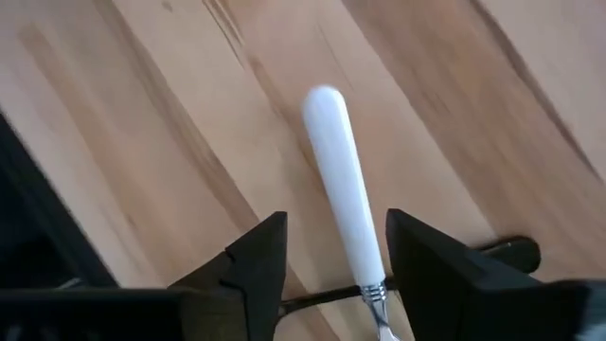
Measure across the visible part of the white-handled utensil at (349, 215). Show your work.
Real size ≈ 1.5 cm
Edges: (336, 219), (371, 210)
Size in pixels = √((371 - 336)² + (219 - 210)²) = 36 px
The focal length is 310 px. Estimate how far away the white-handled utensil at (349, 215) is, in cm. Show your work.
Depth = focal length × real size / size in pixels = 310 × 1.5 / 36 = 12.9 cm
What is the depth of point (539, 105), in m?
0.119
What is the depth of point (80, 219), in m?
0.172
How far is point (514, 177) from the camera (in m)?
0.124
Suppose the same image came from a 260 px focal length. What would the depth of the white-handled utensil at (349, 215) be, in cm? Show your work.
Depth = focal length × real size / size in pixels = 260 × 1.5 / 36 = 10.8 cm
